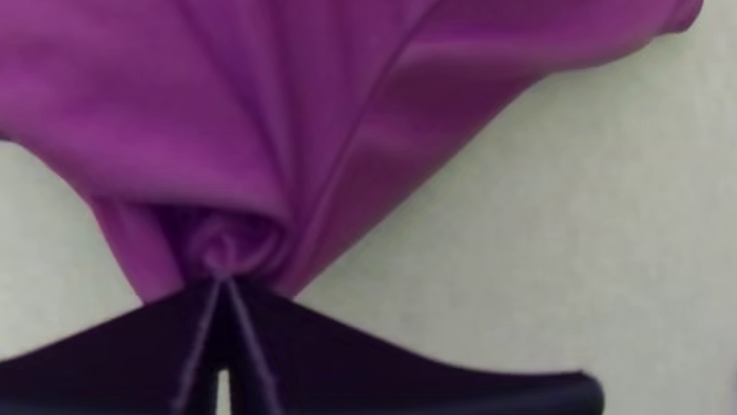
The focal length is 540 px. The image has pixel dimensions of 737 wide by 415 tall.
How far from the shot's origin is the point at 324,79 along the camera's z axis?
5.76 inches

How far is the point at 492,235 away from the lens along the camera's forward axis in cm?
21.8

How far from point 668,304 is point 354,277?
0.175 metres

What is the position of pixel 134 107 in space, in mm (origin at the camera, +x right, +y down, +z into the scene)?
(-53, -23, 115)

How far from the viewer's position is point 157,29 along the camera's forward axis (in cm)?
11.6

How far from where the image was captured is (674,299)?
25.3cm

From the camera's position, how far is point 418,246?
209 mm

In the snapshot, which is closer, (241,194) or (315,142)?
(241,194)

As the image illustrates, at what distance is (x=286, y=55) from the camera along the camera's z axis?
0.452 feet

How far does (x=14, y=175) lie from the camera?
0.165 metres

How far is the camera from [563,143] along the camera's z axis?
228mm

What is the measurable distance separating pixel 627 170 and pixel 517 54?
0.099 m

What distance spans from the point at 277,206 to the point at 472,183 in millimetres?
112

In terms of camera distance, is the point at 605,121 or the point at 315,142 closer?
the point at 315,142

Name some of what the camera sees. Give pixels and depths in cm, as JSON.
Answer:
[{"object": "t-shirt", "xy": [261, 0], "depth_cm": 13.0}]

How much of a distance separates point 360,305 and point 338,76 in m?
0.092

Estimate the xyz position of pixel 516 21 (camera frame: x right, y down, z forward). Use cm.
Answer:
(5.5, -6.3, 18.0)
